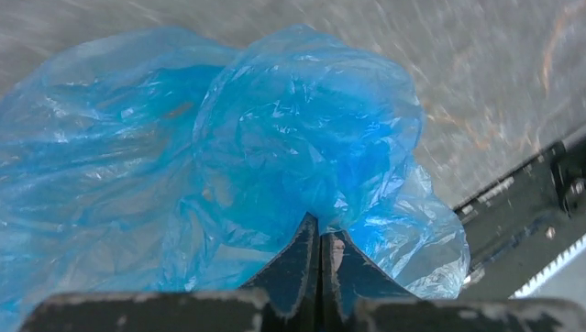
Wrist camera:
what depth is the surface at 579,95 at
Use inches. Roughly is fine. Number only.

15

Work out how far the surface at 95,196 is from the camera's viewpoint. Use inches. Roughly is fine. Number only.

9

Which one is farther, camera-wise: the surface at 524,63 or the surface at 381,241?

surface at 524,63

